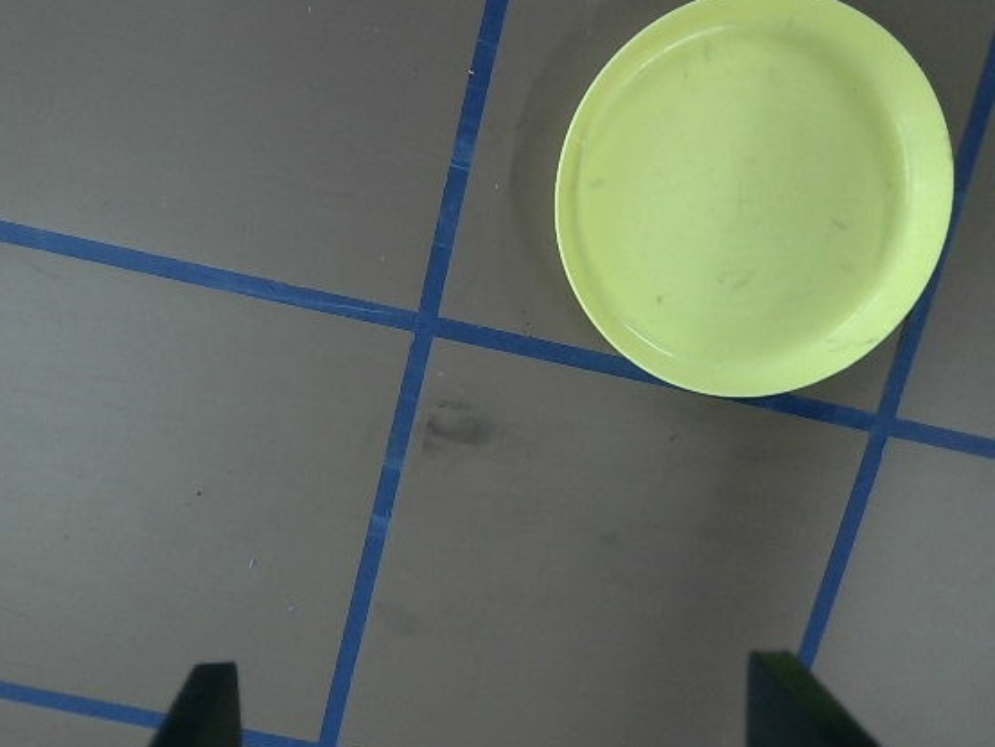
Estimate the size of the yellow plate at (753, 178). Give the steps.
Physical span ≈ 18.4 cm
Opposite edges: (607, 338), (901, 45)
Span in the image = √((901 − 607)² + (338 − 45)²) = 415 px
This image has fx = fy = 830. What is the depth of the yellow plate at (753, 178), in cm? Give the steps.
Depth = focal length × physical span ÷ span in the image = 830 × 18.4 ÷ 415 = 36.8 cm
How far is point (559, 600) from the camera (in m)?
0.436
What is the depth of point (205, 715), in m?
0.125
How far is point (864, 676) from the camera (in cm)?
44.7
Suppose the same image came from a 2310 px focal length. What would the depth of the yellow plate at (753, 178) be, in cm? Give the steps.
Depth = focal length × physical span ÷ span in the image = 2310 × 18.4 ÷ 415 = 102.4 cm
